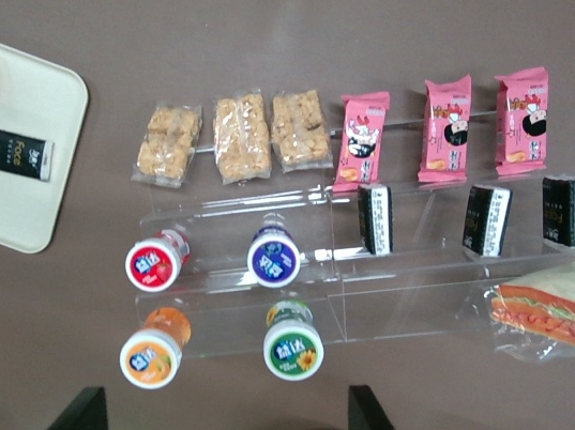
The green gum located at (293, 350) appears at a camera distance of 15 inches.
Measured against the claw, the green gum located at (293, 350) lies right.
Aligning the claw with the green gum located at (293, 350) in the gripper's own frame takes 2 inches to the right and 3 inches down.
